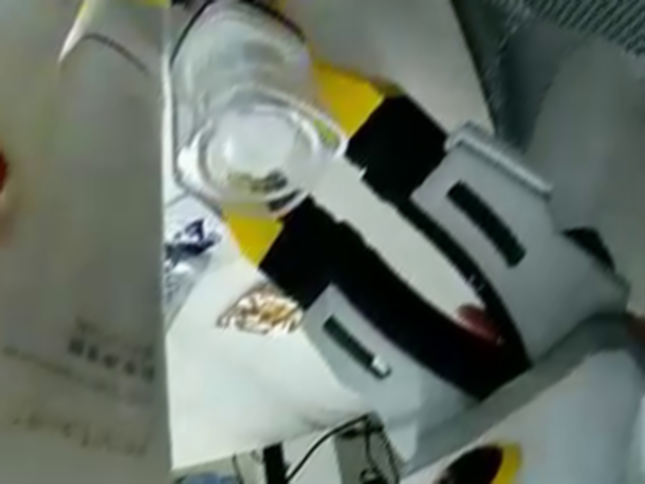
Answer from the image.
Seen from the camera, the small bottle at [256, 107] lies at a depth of 8.4 cm.
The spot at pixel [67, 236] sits 9.2 cm from the camera.
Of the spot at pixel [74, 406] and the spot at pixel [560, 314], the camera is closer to the spot at pixel [74, 406].
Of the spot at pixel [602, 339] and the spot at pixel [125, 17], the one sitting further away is the spot at pixel [125, 17].
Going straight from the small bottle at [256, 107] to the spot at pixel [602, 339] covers 9.3 cm.
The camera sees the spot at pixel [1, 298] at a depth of 7.3 cm.
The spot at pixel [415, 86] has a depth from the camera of 22.9 cm.
